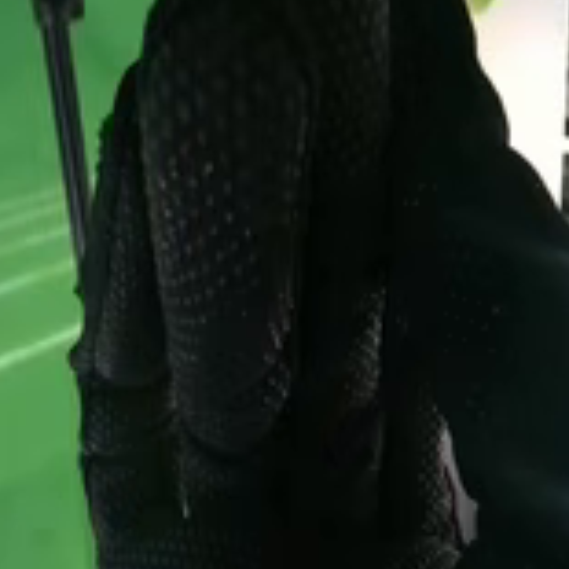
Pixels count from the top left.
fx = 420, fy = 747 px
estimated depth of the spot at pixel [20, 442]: 43 inches.
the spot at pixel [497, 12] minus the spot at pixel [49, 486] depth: 50 inches.
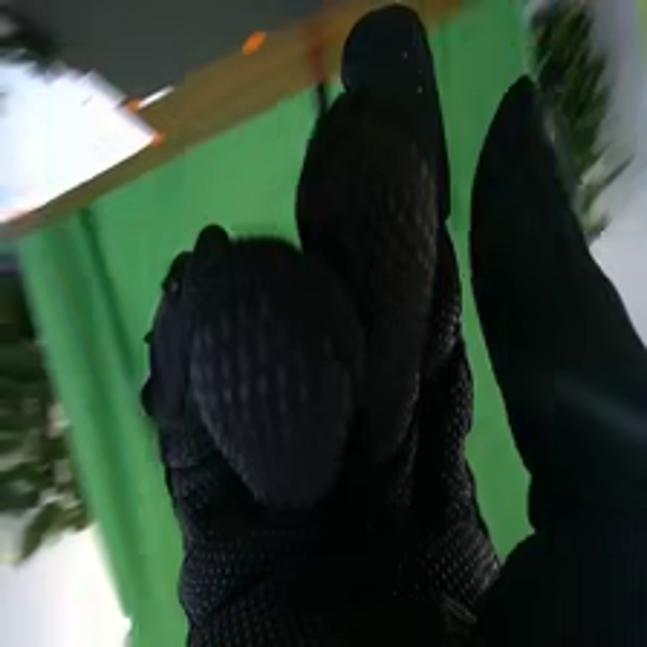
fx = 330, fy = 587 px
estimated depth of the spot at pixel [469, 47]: 45 inches.
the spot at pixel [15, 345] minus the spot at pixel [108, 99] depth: 88 inches.
